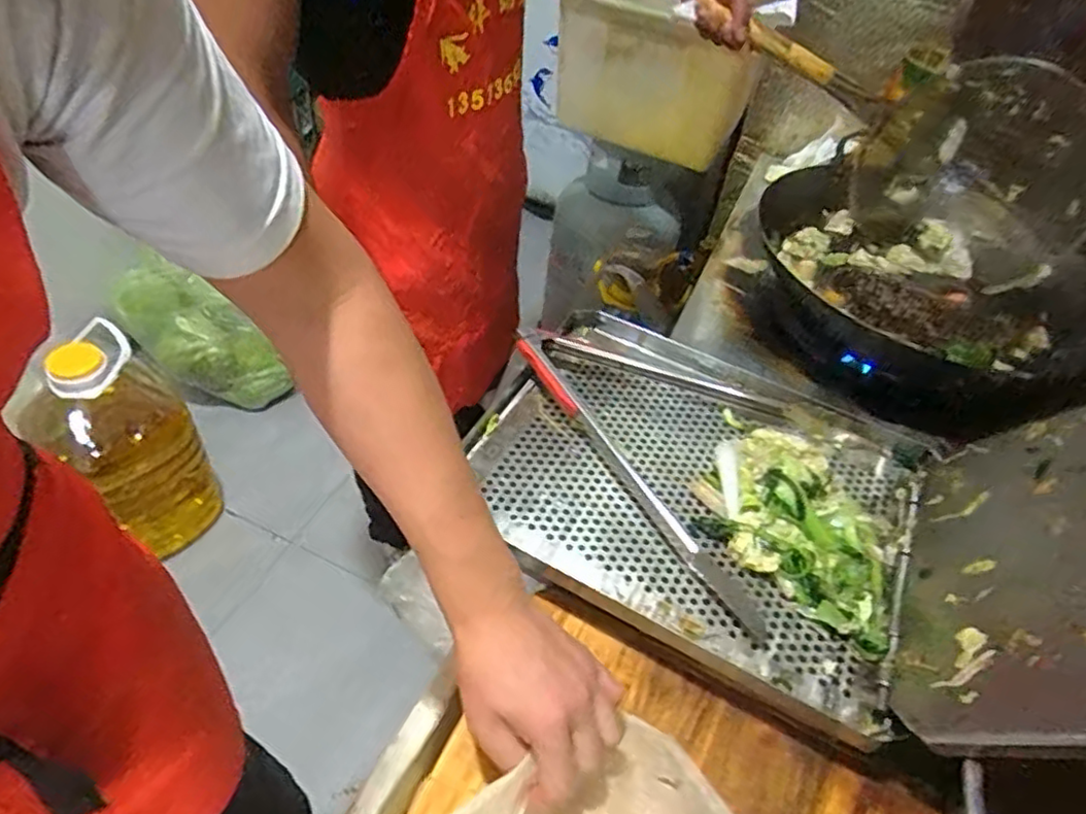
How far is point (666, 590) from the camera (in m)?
0.587
